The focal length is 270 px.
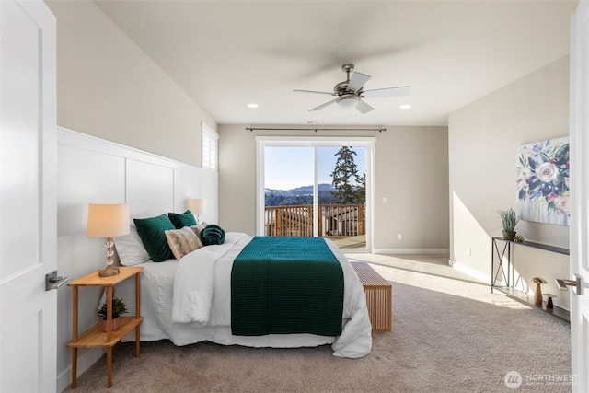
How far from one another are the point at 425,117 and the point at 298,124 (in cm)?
242

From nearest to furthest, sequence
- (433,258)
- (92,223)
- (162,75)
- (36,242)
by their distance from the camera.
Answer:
(36,242)
(92,223)
(162,75)
(433,258)

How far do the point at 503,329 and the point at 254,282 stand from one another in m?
2.44

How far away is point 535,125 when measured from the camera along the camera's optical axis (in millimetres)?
3273

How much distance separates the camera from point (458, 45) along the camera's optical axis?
105 inches

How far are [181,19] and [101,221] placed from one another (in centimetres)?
172

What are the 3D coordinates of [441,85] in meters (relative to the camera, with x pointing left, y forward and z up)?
(-1.94, 3.63, 1.47)

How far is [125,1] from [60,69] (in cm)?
74

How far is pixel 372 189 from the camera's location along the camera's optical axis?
586cm

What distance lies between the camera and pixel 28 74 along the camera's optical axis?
1058mm

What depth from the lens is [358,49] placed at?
2703mm

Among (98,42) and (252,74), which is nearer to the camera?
(98,42)

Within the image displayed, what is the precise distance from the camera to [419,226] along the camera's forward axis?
5.80 metres

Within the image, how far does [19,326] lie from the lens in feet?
3.27

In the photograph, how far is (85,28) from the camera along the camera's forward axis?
6.66 feet

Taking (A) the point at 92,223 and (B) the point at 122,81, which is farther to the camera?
(B) the point at 122,81

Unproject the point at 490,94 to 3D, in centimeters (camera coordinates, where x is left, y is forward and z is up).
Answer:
(-281, 392, 146)

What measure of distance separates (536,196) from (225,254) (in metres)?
3.59

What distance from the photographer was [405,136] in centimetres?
578

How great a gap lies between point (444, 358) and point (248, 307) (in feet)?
5.23

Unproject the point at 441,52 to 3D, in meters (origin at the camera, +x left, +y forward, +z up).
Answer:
(-1.49, 2.78, 1.46)

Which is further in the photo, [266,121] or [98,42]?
[266,121]

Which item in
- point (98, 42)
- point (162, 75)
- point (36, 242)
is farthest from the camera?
point (162, 75)
